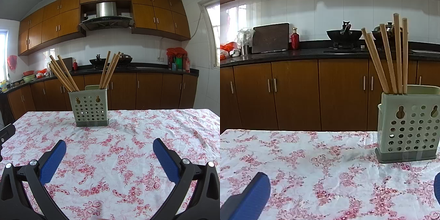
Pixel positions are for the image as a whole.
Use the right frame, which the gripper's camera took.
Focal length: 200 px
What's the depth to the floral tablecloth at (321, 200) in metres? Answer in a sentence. The distance from the camera to the floral tablecloth at (321, 200) is 0.28 metres.
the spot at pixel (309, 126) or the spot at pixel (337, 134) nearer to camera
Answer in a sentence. Between the spot at pixel (337, 134) and the spot at pixel (309, 126), the nearer to the camera turns out to be the spot at pixel (337, 134).
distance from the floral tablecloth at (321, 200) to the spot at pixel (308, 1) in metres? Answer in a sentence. The vector from the floral tablecloth at (321, 200) to the spot at pixel (308, 1) has a length of 1.98 metres.
